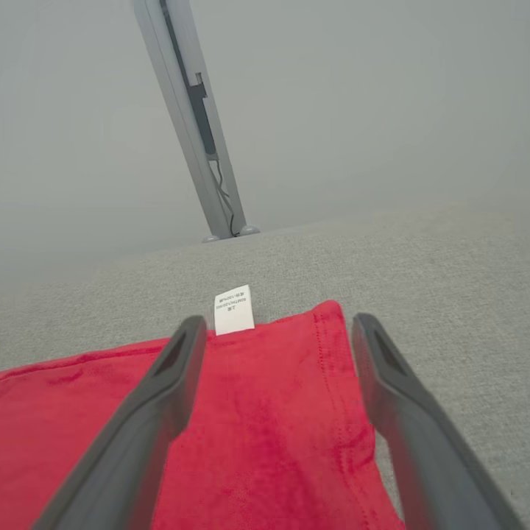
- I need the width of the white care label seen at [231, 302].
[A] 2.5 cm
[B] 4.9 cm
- A
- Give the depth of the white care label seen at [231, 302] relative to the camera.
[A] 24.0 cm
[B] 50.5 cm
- A
